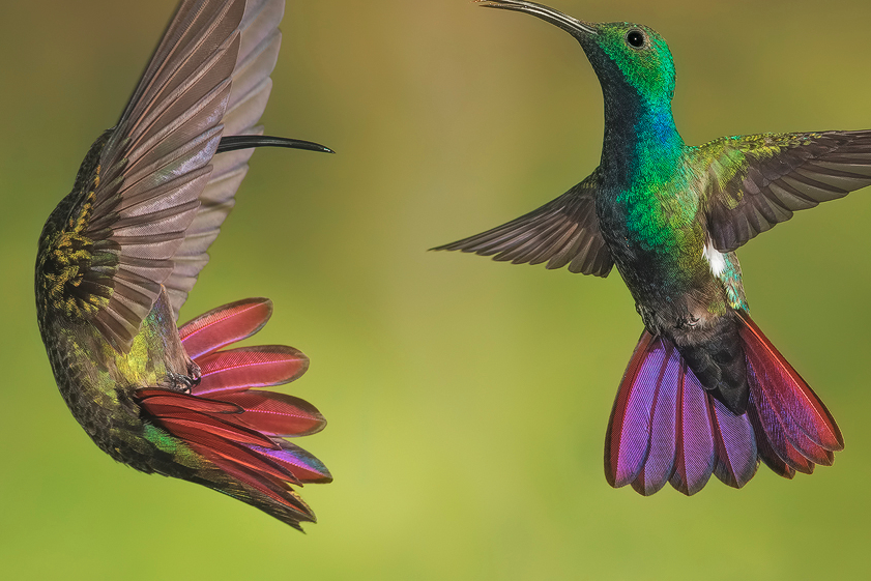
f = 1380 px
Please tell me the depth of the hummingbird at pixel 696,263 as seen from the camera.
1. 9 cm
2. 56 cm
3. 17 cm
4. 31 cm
4
